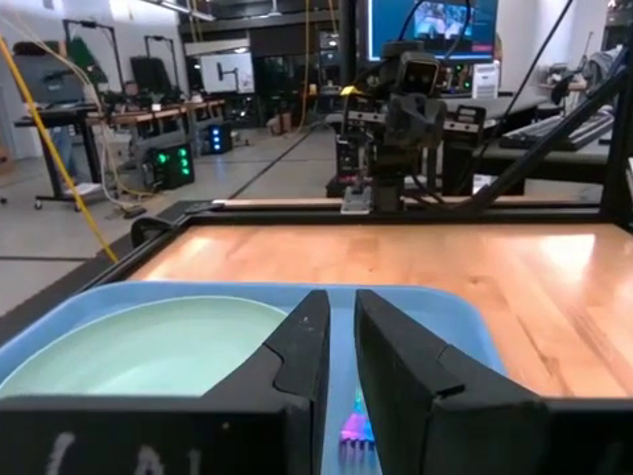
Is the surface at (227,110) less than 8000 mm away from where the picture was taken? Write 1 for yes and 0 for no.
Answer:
1
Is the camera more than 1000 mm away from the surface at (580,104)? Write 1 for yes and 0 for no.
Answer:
0
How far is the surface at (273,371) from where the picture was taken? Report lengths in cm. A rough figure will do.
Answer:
About 7 cm.
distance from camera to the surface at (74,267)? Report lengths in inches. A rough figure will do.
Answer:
Somewhere near 109 in.
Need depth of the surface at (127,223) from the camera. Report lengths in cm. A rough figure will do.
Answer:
Its depth is about 365 cm.
